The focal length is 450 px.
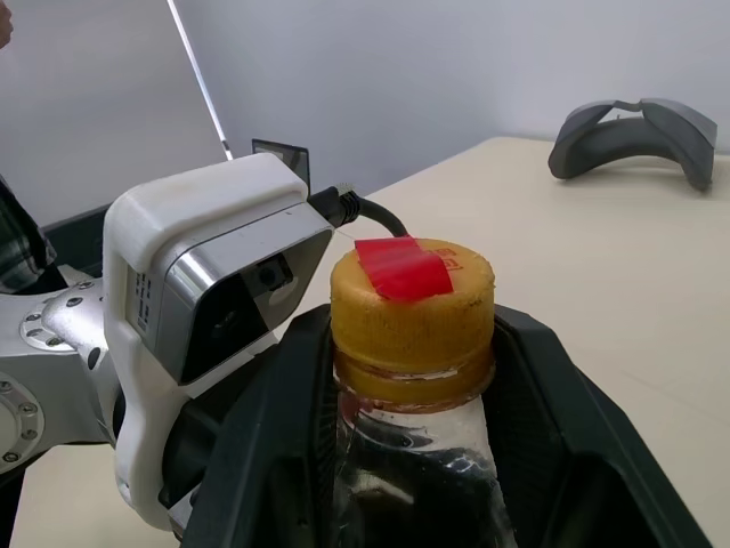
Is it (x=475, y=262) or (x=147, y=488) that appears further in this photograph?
(x=147, y=488)

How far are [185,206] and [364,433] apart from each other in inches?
2.22

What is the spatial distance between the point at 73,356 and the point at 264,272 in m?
0.099

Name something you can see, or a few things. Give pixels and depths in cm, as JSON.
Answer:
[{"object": "yellow cap", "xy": [413, 309], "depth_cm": 6.7}]

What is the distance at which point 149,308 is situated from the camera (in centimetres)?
9.8

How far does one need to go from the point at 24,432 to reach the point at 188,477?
0.282 ft

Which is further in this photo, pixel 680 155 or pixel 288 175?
pixel 680 155

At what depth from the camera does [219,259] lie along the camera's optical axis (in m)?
0.091

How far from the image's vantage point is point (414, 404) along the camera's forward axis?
0.242ft

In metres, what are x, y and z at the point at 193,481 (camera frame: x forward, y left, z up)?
(0.127, 0.046, -0.058)

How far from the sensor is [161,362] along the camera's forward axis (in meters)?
0.109

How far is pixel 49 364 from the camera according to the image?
15.7cm

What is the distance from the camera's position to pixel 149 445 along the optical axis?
0.416 feet

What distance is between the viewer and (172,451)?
0.426ft

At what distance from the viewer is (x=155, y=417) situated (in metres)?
0.125

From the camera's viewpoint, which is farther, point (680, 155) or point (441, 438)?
point (680, 155)

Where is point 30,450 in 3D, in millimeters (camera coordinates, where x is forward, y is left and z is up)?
(171, 124, -67)

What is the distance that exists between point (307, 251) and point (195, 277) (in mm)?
29
